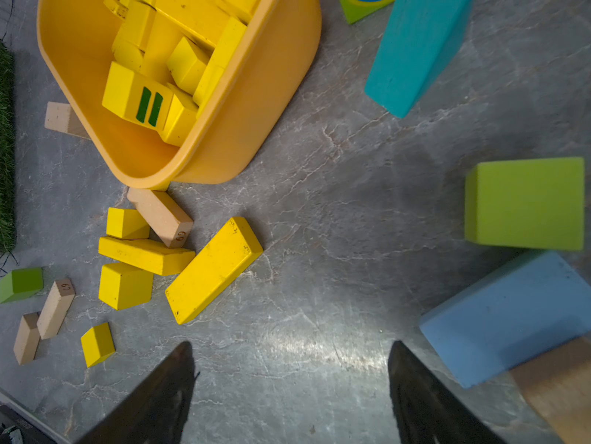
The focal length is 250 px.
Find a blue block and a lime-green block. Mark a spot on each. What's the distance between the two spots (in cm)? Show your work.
Blue block: at (531, 306), depth ≈ 9.9 cm
Lime-green block: at (524, 207), depth ≈ 9.0 cm
Difference in the image plane ≈ 3.8 cm
Depth difference = 9.9 − 9.0 = 0.9 cm
Straight-line distance = √(difference in the image plane² + depth difference²) = √(3.8² + 0.9²) = 3.9 cm
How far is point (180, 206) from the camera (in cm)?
22.0
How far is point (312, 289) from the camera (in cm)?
15.8
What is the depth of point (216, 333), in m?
0.195
